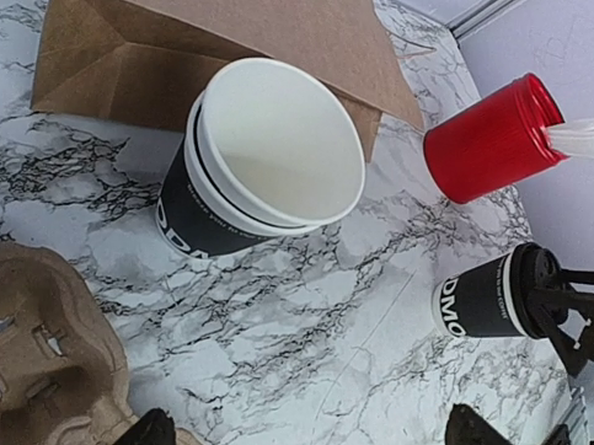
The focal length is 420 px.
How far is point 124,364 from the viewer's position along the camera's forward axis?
19.2 cm

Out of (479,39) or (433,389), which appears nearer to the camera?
(433,389)

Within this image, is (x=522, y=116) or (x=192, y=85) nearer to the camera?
(x=192, y=85)

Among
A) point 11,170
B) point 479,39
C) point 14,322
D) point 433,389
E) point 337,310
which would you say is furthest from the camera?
point 479,39

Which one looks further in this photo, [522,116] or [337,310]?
[522,116]

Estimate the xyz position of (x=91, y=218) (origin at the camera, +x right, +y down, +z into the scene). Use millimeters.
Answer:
(-132, -2, 246)

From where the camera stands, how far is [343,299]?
0.340 metres

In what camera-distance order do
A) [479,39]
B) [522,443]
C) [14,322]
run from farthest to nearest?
[479,39] > [522,443] > [14,322]

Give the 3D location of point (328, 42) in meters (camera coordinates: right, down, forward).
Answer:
(0.024, -0.135, 0.292)

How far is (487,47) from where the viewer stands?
2.290 ft

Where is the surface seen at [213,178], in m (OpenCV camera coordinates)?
(-0.036, -0.019, 0.176)

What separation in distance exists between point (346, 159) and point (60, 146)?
0.188 m

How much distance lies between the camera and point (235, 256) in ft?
0.975

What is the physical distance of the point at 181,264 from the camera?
0.272 metres

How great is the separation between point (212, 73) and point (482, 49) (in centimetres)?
65.1

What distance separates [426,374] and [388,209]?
0.549 ft

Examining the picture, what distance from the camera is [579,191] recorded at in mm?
584

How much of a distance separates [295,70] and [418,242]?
26.9 cm

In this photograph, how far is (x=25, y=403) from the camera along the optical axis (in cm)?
18.5

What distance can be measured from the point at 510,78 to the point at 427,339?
1.808ft

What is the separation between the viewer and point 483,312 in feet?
1.121

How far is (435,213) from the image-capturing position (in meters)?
0.456

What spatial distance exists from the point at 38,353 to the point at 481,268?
360mm
